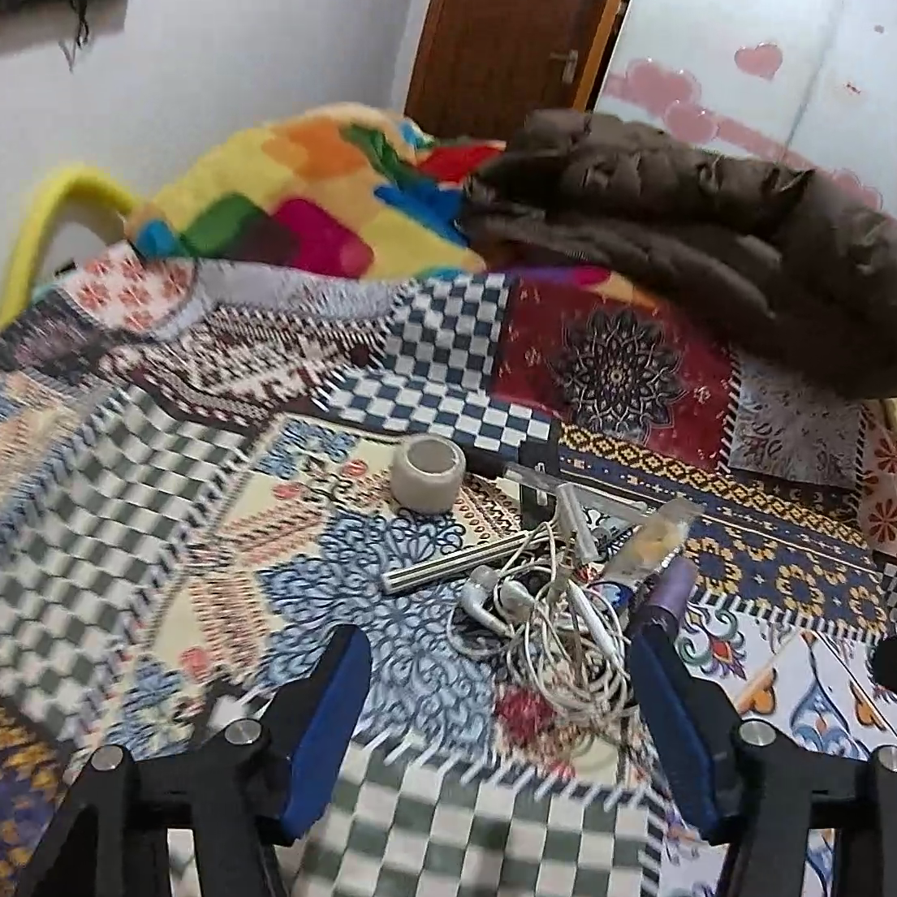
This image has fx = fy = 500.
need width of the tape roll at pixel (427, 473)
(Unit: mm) 37
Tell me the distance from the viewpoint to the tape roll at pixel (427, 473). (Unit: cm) 26.2
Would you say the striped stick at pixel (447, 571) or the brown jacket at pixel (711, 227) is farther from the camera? brown jacket
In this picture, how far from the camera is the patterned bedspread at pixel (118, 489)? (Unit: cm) 22.6
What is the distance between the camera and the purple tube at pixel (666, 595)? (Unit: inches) 9.2
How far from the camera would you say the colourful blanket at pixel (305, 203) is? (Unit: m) 0.450
